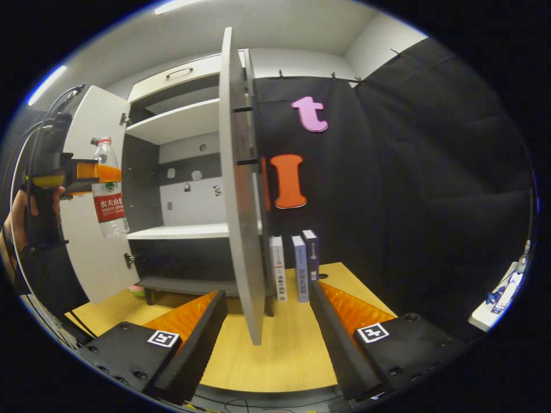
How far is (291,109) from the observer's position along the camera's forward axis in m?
0.94

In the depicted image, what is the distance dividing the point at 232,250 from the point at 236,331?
1.329 ft

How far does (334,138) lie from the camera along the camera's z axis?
0.94 meters

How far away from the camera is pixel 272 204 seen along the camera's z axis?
0.92 m

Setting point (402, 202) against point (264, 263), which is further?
point (402, 202)

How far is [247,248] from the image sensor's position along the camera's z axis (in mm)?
262

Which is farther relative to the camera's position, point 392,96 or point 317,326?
point 392,96

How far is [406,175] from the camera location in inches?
30.54

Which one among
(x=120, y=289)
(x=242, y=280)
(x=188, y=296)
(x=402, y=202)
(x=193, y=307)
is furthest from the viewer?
(x=402, y=202)

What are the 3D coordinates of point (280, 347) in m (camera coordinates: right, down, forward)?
(0.022, 0.421, 0.344)

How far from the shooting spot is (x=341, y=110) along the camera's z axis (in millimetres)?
942

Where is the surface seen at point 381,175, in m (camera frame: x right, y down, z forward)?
(0.626, -0.205, 0.926)

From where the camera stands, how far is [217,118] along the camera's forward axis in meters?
0.59

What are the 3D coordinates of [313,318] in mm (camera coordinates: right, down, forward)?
(129, 409, 476)

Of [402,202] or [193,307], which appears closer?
[193,307]

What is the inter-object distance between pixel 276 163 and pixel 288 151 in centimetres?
10.8

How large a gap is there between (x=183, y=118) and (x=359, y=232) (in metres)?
1.04

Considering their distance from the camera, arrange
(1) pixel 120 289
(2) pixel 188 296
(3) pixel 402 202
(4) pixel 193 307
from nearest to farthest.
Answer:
(4) pixel 193 307 < (1) pixel 120 289 < (2) pixel 188 296 < (3) pixel 402 202

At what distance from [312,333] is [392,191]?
0.88 metres

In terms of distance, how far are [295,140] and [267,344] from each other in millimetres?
1017

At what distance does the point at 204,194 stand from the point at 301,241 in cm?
46.9

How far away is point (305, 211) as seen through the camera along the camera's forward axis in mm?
933

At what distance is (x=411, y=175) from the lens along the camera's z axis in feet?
2.43
